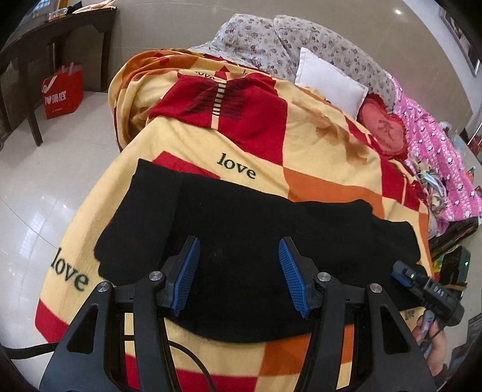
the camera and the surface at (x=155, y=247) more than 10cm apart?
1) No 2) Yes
2)
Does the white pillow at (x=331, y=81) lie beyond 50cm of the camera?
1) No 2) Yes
2)
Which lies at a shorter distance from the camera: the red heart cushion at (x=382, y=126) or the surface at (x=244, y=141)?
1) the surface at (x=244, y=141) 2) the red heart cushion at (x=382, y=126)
1)
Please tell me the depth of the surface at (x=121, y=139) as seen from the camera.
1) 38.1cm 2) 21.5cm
1)
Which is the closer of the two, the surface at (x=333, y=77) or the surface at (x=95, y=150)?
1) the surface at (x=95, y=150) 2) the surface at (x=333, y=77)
2)
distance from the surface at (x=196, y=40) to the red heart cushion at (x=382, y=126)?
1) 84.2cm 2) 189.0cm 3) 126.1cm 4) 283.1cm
3)
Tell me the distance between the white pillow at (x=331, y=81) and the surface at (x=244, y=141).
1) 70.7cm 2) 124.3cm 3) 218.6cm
1)
